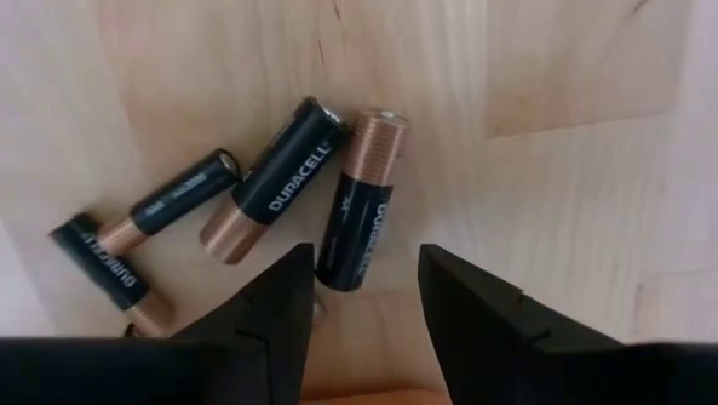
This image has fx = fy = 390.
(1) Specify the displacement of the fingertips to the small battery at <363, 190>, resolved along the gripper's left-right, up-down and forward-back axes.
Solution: left: 0.3 cm / up: 2.3 cm / back: 0.8 cm
